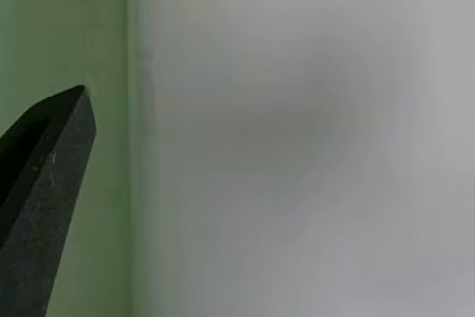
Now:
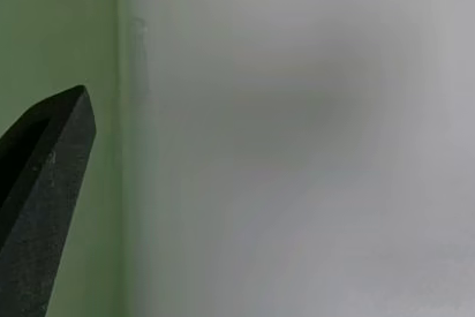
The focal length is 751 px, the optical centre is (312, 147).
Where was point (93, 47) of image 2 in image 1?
[103, 77]
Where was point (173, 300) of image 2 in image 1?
[178, 316]
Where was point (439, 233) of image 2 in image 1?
[434, 251]
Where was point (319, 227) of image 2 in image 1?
[319, 246]
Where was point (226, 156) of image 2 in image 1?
[230, 178]
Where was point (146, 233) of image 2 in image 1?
[153, 252]
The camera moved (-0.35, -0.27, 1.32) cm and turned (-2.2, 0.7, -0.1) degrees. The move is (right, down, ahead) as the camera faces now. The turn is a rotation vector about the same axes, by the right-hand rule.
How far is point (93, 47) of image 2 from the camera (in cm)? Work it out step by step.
In image 1: (103, 77)
Lens distortion: small
Corrected for the turn = (103, 77) rotated by (2.2, -0.7, 0.1) degrees = (92, 47)
Parallax in x = 92 − 93 = -1 px, too small to triangulate
Depth by eye ≈ 27.3 cm
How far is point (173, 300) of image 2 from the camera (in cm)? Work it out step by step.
In image 1: (178, 316)
Lens distortion: small
Corrected for the turn = (178, 316) rotated by (2.2, -0.7, 0.1) degrees = (169, 286)
Parallax in y = 286 − 300 = -14 px
Pixels from centre = 286 − 147 = 139 px
Depth = (focal length × move down − pixels from centre × move ahead) ÷ parallax = (751 × (-0.27) − 139 × 1.32) ÷ (-14) = (-202.77 − 183.48) ÷ (-14) = -386.25 ÷ (-14) = 27.6 cm
